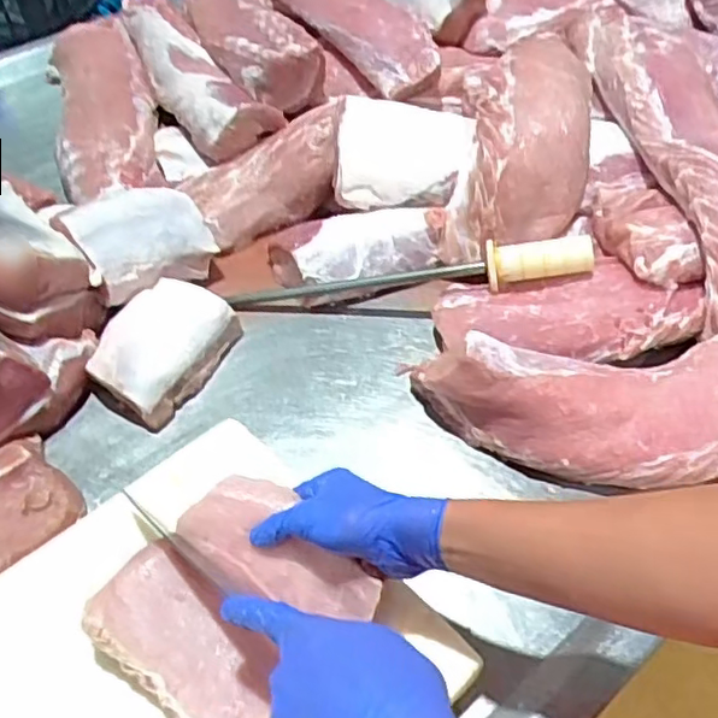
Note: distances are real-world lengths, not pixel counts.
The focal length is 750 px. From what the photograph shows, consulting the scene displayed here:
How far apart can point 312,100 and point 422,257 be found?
25.7cm

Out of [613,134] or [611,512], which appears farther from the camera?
[613,134]

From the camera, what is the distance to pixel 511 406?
0.648 m

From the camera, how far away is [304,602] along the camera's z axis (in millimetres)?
533

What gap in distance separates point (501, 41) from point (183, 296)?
1.729ft

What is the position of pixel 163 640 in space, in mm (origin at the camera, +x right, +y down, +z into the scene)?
(-135, 194, 518)

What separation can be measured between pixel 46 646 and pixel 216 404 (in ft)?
0.874

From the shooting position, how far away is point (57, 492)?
62.7 cm

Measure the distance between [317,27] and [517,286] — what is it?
1.447 feet

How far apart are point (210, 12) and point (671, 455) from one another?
0.816 metres

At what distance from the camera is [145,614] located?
528mm

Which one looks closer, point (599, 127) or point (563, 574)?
point (563, 574)

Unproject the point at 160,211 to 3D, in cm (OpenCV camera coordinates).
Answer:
(-21.3, -15.9, 80.5)

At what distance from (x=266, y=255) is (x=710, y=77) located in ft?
1.732

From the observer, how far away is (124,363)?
702 mm

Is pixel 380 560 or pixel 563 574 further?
pixel 380 560

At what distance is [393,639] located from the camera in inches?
15.45

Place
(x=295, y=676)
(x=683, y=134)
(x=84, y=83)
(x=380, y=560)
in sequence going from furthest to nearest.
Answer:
1. (x=84, y=83)
2. (x=683, y=134)
3. (x=380, y=560)
4. (x=295, y=676)

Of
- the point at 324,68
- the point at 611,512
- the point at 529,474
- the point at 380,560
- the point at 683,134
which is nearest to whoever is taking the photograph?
the point at 611,512

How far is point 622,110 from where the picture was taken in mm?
810

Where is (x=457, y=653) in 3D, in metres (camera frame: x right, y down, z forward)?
(0.070, 0.210, 0.533)

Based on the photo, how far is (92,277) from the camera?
74.1 cm

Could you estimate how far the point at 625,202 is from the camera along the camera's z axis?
774mm
